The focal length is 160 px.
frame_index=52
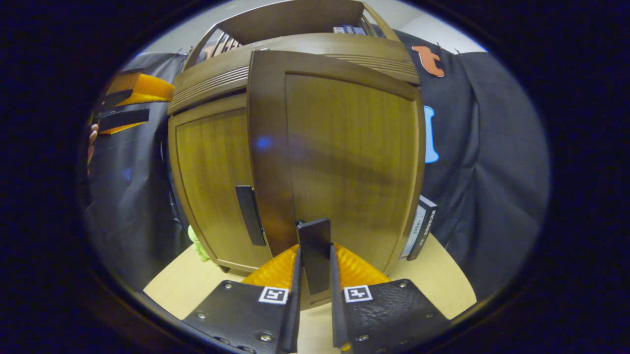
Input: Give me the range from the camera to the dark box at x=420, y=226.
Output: 34.0 centimeters.
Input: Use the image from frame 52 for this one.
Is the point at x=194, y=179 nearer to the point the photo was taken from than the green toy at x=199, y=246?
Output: Yes.
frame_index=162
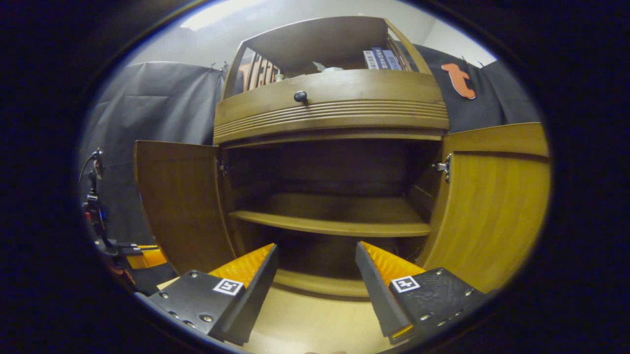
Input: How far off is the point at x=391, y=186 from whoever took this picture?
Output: 51.9 centimeters.
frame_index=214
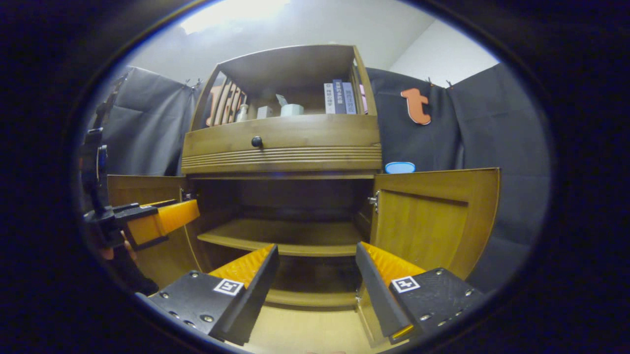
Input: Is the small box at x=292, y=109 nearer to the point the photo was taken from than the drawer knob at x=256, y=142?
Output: No.
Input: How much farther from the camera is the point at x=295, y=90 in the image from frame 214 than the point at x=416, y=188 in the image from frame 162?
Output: 36.0 centimeters.
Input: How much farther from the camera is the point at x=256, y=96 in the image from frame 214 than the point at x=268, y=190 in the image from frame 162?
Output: 16.5 centimeters.
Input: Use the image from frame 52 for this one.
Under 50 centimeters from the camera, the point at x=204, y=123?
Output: Yes.
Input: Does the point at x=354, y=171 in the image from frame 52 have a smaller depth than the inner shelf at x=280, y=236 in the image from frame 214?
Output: Yes.
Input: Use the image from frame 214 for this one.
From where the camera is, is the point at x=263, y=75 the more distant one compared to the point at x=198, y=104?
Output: Yes.
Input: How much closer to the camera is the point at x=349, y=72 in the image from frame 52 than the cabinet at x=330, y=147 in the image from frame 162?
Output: 44.7 centimeters.
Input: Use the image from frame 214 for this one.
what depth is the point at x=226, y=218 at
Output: 54.4 centimeters.
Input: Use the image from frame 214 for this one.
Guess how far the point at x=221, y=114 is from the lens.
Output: 52.5 centimeters.
